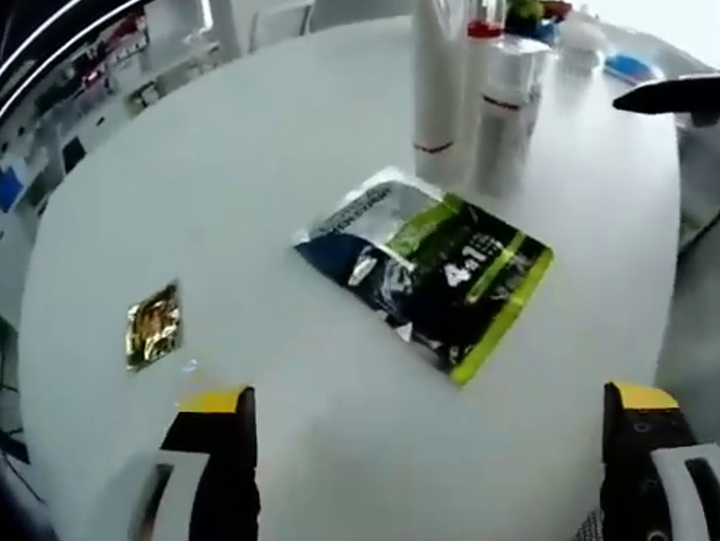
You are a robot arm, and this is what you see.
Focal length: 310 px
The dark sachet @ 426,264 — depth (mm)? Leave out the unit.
197
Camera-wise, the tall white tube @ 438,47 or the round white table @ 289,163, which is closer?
tall white tube
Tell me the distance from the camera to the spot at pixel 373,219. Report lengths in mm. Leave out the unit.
232
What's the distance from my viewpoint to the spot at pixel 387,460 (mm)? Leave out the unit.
135
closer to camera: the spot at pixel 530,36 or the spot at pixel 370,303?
spot at pixel 370,303
